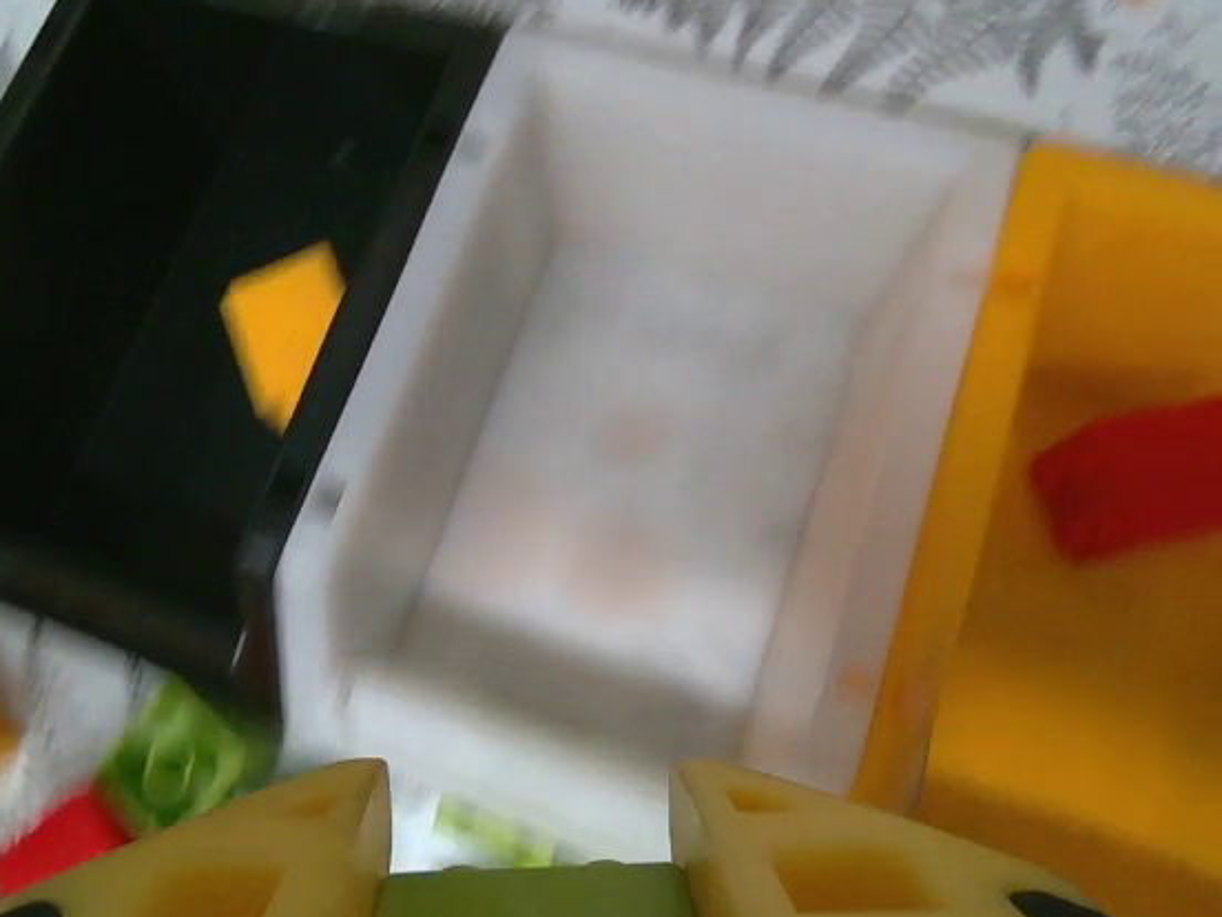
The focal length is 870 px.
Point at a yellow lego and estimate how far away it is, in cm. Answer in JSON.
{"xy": [282, 328], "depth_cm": 24.5}
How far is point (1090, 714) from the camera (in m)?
0.224
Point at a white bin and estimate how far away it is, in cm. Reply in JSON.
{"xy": [658, 517], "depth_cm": 25.1}
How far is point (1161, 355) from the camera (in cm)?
21.9
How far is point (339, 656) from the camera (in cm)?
20.2
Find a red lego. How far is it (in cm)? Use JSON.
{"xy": [1134, 472], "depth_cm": 20.8}
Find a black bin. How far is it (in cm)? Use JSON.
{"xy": [71, 362], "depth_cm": 26.1}
